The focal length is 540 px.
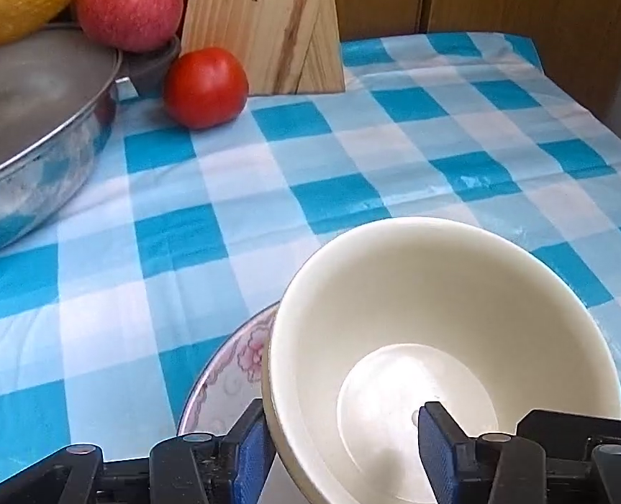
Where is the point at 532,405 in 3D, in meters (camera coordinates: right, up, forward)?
(0.075, -0.052, 0.167)

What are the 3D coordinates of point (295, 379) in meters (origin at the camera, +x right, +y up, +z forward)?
(-0.004, -0.033, 0.138)

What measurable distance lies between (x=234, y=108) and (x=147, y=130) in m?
0.077

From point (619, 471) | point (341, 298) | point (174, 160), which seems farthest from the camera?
point (174, 160)

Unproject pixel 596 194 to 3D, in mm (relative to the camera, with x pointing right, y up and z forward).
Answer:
(226, 49, 386)

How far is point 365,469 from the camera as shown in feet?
0.517

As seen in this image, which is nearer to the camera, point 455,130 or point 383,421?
point 383,421

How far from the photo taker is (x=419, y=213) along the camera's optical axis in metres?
0.360

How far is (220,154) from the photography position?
1.326 ft

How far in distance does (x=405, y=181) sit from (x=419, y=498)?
26.5 cm

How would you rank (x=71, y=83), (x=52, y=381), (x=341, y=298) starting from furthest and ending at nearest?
(x=71, y=83), (x=52, y=381), (x=341, y=298)

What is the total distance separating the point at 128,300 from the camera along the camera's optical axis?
0.999 feet

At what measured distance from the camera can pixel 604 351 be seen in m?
0.154

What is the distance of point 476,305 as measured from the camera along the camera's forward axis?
0.181 m

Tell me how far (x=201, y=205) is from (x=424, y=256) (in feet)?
0.721

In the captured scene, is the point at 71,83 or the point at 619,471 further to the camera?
the point at 71,83

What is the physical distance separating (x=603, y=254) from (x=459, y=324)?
0.219 metres

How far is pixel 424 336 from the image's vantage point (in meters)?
0.186

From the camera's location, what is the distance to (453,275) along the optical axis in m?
0.180

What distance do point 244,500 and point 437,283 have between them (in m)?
0.106

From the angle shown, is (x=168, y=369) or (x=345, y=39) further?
(x=345, y=39)

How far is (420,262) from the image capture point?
0.583 feet

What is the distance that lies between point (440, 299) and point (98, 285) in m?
0.218
